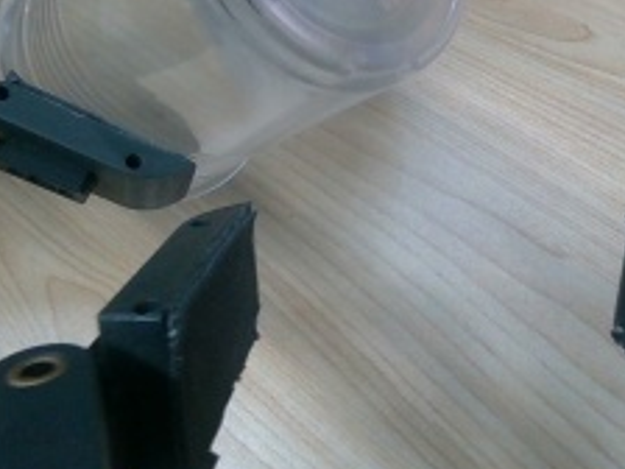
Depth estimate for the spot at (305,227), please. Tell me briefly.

Approximately 234 millimetres.

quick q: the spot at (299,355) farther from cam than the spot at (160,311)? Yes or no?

yes

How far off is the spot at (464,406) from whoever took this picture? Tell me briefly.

Roughly 190 millimetres.

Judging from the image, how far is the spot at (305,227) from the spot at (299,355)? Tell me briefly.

Straight line: 50 millimetres.

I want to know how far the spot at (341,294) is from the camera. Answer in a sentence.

It's roughly 217 millimetres from the lens.

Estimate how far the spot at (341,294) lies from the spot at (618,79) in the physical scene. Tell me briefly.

About 142 millimetres apart.

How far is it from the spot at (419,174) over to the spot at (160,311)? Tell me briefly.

175 millimetres or so.

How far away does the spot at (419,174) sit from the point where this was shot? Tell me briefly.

Close to 233 millimetres.

